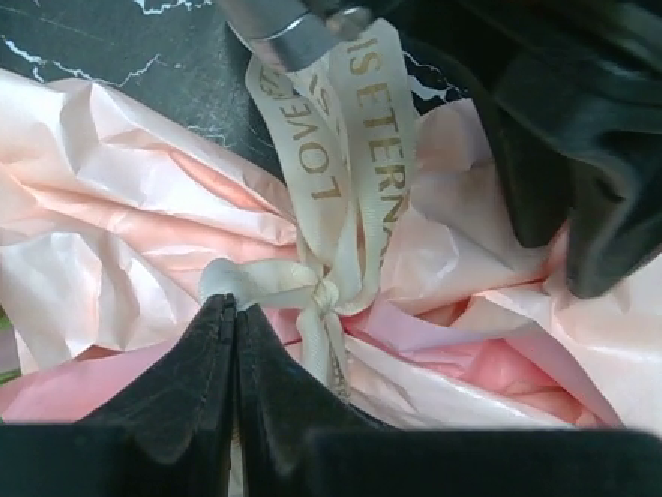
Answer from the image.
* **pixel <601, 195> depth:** 17.7 centimetres
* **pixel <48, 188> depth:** 20.2 centimetres
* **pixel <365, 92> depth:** 21.4 centimetres
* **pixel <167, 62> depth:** 26.5 centimetres
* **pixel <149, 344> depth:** 18.5 centimetres
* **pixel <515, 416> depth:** 21.9 centimetres
